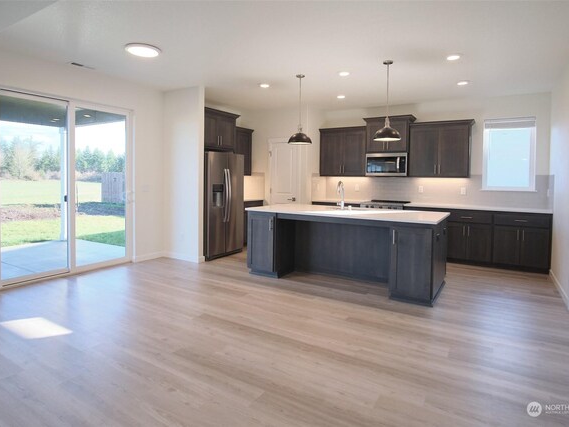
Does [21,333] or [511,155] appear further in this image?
[511,155]

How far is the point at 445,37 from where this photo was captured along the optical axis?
12.0ft

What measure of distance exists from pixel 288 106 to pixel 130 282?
4.39m

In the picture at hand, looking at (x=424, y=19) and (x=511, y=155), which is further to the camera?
(x=511, y=155)

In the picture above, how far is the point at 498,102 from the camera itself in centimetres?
606

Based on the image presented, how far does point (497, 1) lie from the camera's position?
116 inches

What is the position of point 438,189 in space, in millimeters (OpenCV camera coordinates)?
(2766, -431, 6594)

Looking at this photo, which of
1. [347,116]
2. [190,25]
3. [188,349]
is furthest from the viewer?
[347,116]

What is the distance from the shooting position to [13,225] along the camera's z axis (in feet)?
14.3

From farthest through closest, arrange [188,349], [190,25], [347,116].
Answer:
[347,116] → [190,25] → [188,349]

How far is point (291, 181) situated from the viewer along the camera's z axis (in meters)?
7.21

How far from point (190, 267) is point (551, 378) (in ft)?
14.4

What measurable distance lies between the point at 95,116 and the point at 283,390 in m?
4.69

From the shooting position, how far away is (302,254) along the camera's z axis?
5218 millimetres

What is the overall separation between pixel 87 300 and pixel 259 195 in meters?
4.48

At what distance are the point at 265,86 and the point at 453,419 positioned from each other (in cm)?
486

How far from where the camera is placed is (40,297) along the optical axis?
3958mm

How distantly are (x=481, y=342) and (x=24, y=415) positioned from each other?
10.5ft

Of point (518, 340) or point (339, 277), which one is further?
point (339, 277)

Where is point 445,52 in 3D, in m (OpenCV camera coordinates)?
(1.78, -1.78, 4.05)

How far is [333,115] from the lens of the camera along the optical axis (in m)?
7.48

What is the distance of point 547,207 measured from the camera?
579 centimetres

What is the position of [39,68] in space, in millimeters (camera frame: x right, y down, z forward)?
(-2991, -1769, 4428)
